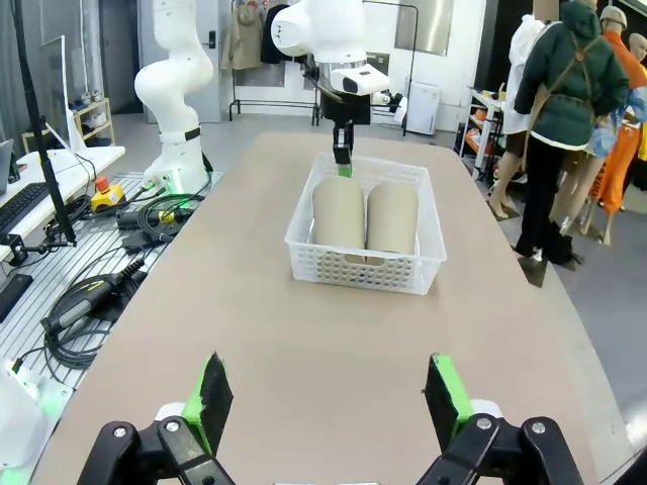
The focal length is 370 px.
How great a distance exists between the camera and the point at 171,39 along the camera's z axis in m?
0.72

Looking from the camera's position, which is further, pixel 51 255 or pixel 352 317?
pixel 51 255

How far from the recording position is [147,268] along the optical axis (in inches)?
28.53

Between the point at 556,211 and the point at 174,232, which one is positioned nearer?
the point at 174,232

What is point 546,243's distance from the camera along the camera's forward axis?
2.07 meters

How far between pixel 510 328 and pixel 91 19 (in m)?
4.15

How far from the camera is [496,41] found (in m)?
3.38

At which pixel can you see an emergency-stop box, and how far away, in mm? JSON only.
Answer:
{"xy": [106, 193], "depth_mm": 864}

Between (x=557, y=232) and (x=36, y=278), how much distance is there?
2557 millimetres

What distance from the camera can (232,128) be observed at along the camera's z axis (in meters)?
3.59

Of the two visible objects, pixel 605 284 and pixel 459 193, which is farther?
pixel 605 284

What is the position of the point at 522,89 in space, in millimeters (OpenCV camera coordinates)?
(1054, -896, 1670)

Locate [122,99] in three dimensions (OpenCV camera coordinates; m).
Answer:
(-2.685, -2.010, 3.966)

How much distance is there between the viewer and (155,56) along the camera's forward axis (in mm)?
3196

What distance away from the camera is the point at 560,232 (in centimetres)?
204.3

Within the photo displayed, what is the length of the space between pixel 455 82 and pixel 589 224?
7.316 ft

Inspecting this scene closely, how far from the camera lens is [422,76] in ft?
12.11

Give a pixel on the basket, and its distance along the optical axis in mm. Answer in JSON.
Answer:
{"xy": [367, 265], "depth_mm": 474}

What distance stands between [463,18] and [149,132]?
3661mm
